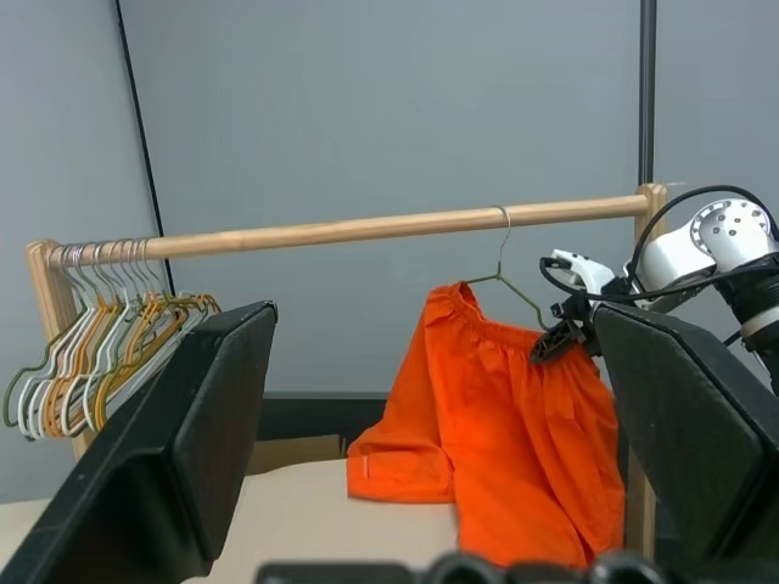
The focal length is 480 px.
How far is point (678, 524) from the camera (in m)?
0.077
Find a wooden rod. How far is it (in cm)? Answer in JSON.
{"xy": [366, 226], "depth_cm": 63.0}
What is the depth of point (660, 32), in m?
1.132
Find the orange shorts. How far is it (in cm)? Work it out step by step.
Location: (511, 426)
Edges: (395, 383), (624, 502)
Span in pixels = √((624 − 395)² + (502 − 383)²) = 258 px
Actual span ≈ 33.7 cm
Distance = focal length × actual span / span in pixels = 480 × 33.7 / 258 = 62.7 cm
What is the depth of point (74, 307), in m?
0.625
